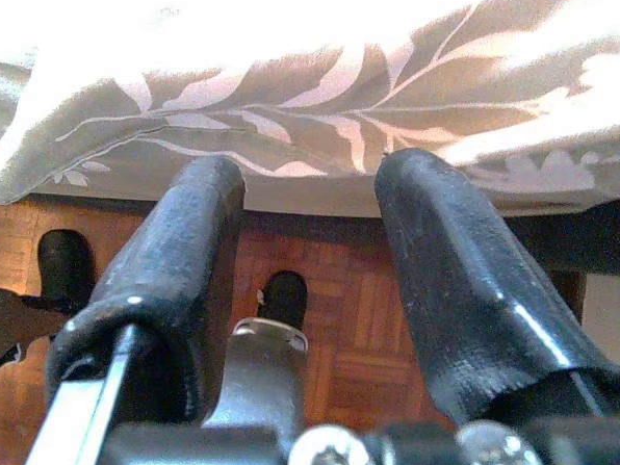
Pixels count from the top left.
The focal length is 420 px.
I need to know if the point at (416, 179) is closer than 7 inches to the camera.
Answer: Yes.
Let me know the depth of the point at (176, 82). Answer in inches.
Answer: 5.8 inches.
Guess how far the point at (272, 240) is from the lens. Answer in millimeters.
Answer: 712 millimeters.
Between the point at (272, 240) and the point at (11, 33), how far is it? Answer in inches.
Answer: 21.8 inches.
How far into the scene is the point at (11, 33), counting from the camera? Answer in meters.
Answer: 0.171 meters.
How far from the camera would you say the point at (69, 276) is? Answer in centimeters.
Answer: 64.4 centimeters.
